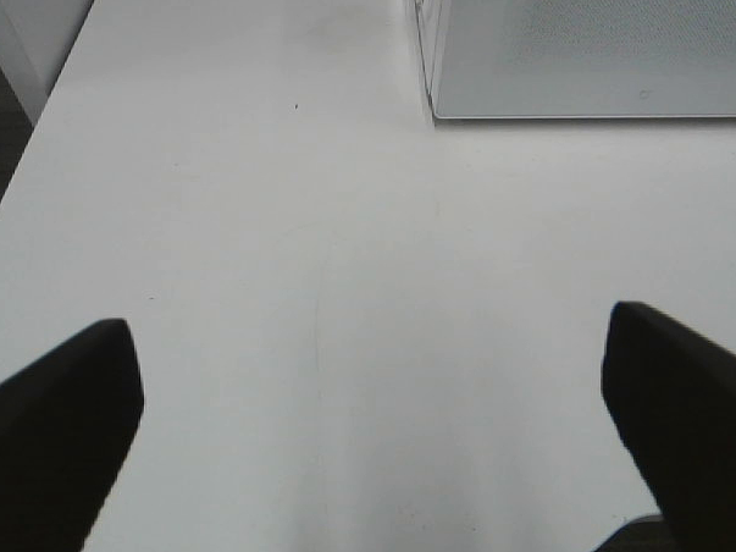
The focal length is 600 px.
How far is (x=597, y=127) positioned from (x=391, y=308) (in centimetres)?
27.7

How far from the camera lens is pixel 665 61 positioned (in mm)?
493

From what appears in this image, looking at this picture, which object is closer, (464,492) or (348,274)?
(464,492)

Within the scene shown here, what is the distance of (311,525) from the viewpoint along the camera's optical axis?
35.1 centimetres

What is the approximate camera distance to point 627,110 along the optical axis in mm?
536

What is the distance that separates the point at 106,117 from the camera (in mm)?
555

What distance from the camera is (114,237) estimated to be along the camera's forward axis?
1.546 ft

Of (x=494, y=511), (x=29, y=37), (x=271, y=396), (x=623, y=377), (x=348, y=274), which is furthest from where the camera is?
(x=29, y=37)

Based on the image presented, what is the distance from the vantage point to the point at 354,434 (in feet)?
1.252

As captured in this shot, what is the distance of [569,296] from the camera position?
0.442 metres

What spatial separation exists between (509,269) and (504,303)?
0.032m

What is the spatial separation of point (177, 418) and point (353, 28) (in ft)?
1.480

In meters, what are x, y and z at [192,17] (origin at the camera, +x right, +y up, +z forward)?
(-0.193, 0.284, 0.654)

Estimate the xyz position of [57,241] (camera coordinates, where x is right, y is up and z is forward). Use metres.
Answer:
(-0.239, 0.027, 0.469)

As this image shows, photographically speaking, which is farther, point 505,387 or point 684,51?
point 684,51

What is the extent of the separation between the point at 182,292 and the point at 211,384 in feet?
0.259

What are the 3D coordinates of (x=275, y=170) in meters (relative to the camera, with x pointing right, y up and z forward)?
(-0.080, 0.091, 0.516)

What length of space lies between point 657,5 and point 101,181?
465mm

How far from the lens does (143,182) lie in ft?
1.663

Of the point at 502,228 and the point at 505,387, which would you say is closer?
the point at 505,387

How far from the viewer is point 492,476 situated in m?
0.367

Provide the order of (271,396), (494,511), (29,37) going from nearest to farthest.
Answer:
(494,511) → (271,396) → (29,37)

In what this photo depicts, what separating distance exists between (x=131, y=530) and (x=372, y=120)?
1.243 feet
